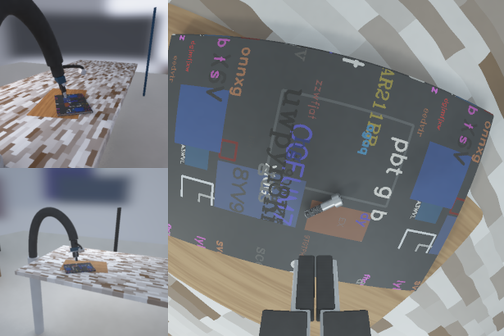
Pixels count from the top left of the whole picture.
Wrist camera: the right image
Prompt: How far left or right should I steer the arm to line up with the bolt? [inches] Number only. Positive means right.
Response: 0.2

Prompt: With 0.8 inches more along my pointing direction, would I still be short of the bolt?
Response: yes

